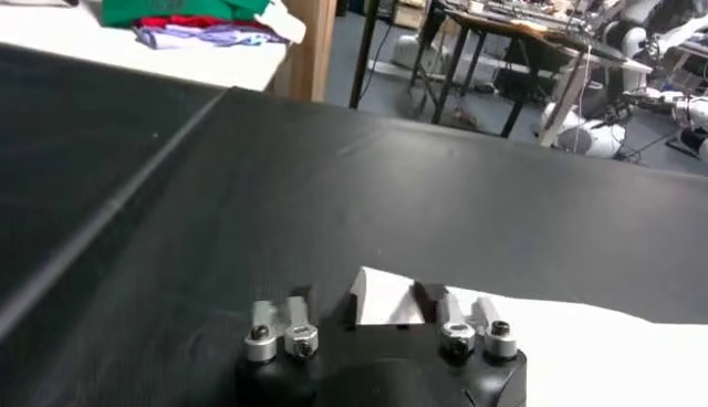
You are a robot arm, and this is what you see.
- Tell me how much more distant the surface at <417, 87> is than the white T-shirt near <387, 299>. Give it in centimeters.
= 296.5
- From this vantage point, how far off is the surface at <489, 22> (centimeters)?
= 186.9
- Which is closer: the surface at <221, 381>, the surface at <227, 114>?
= surface at <221, 381>
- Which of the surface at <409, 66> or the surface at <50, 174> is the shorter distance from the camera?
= surface at <50, 174>
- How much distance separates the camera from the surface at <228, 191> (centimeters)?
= 32.4
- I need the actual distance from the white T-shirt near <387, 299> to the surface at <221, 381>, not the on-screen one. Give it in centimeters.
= 11.0
